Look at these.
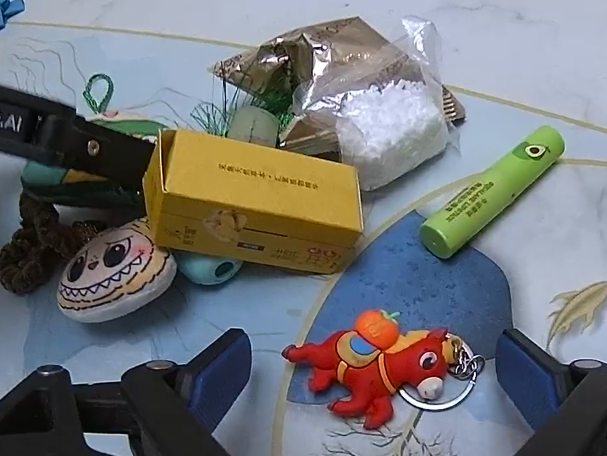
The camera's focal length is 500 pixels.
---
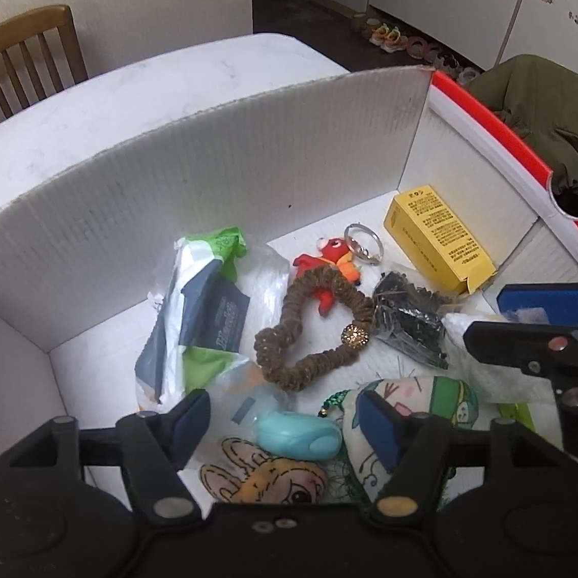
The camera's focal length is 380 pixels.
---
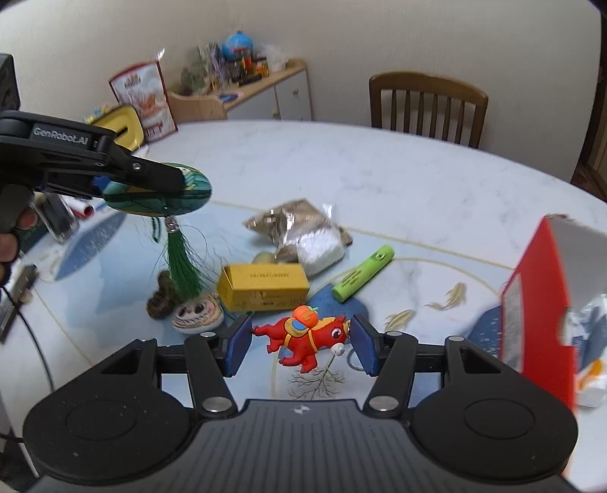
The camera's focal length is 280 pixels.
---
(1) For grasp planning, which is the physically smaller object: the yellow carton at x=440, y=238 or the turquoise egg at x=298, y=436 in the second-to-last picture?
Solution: turquoise egg
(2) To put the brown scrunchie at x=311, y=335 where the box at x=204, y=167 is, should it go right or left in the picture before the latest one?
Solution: left
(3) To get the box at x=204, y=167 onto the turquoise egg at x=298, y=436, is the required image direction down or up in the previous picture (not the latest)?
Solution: down
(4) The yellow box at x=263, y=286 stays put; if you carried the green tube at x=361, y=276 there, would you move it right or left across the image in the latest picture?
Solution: left
